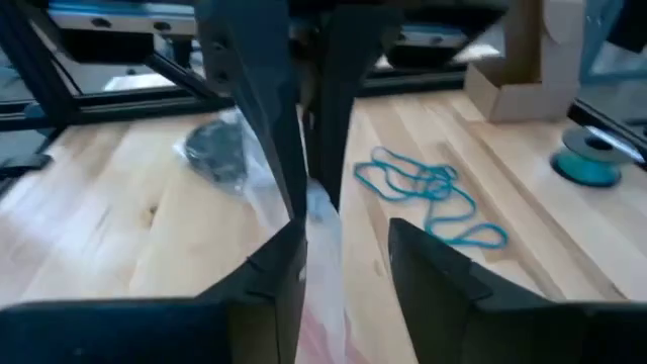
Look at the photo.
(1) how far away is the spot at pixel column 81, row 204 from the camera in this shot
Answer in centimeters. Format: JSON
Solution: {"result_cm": 35.8}
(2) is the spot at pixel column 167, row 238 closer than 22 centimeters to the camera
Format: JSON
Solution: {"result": false}
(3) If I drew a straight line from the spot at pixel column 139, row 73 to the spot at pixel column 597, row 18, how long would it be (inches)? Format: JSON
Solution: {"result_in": 60.8}
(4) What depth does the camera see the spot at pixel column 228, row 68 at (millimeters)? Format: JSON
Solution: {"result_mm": 132}
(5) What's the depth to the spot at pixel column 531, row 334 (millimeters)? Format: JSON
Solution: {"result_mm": 46}
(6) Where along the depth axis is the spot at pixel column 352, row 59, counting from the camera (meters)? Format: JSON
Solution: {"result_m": 0.124}
